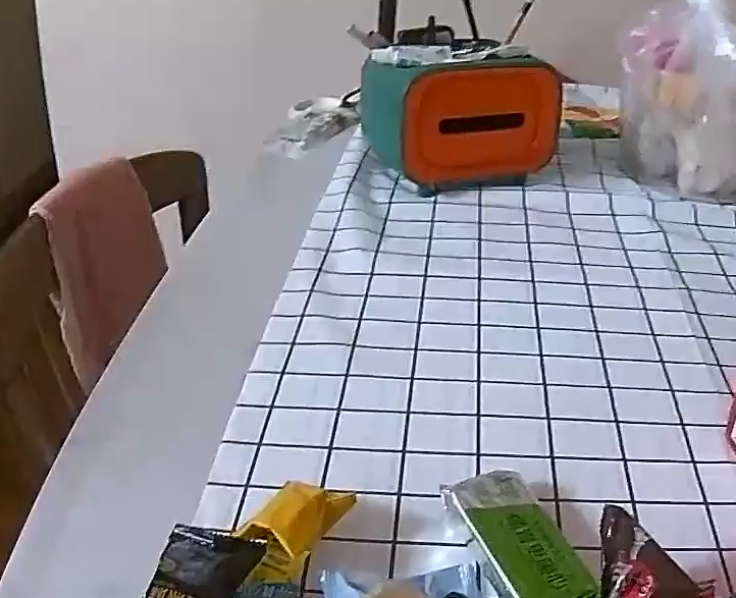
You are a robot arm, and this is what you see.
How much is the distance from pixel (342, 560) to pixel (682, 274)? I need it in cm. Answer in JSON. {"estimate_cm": 44.9}
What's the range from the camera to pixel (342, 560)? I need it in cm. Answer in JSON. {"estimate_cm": 40.9}
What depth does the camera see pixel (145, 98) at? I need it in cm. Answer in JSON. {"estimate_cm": 127.5}
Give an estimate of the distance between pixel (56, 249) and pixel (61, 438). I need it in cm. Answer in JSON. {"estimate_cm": 20.2}
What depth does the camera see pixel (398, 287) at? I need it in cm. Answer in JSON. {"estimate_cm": 66.5}
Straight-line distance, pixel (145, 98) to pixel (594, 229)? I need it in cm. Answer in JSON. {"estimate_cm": 85.8}
